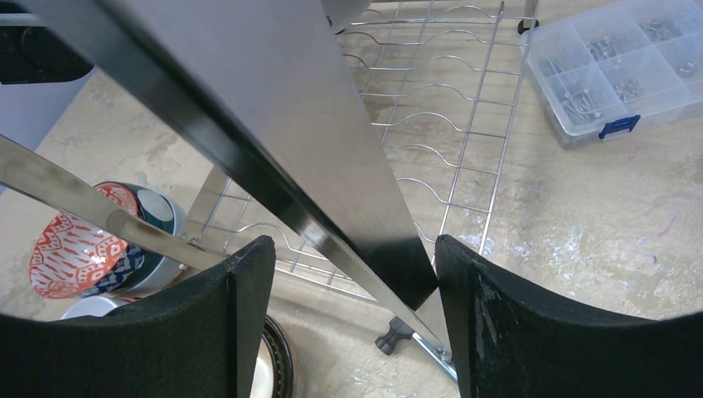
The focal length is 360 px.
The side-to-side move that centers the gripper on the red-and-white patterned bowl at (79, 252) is 29.2 centimeters left.
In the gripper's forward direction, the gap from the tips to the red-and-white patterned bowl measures 11.3 centimeters.
